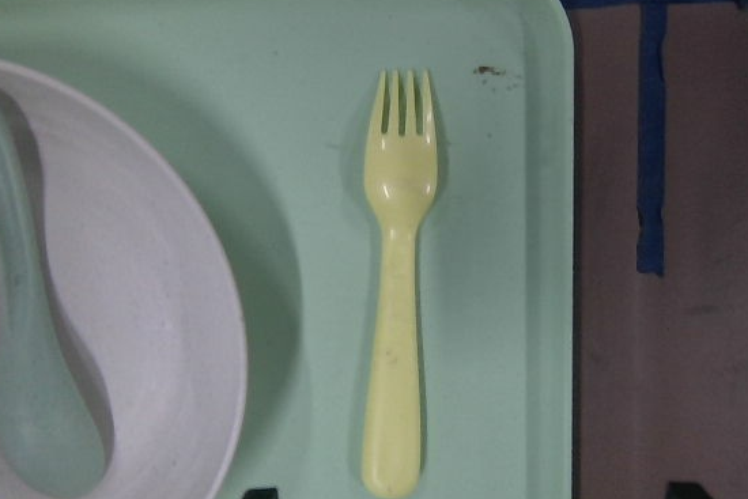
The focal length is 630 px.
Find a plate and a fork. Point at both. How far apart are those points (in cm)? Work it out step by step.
Plate: pixel (147, 328), depth ≈ 22.9 cm
Fork: pixel (400, 313), depth ≈ 23.4 cm
Offset in the image plane ≈ 9.2 cm
Depth offset = 23.4 − 22.9 = 0.5 cm
Distance = √(offset in the image plane² + depth offset²) = √(9.2² + 0.5²) = 9.2 cm
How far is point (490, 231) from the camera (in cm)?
23.4
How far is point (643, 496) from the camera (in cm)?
25.0
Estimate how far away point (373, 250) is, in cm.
23.4
